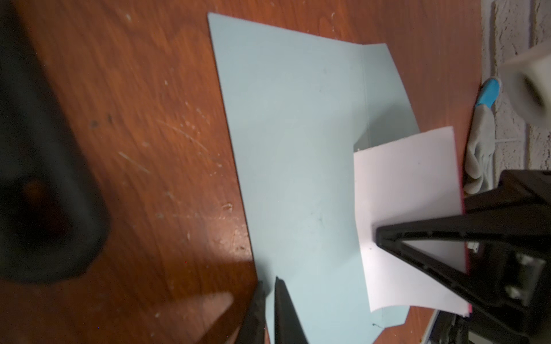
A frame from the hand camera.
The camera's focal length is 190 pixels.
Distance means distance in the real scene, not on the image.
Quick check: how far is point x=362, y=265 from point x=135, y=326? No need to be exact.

147 mm

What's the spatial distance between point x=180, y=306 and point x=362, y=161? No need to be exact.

135 mm

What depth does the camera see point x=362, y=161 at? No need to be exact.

141 mm

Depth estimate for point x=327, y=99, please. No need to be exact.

124 mm

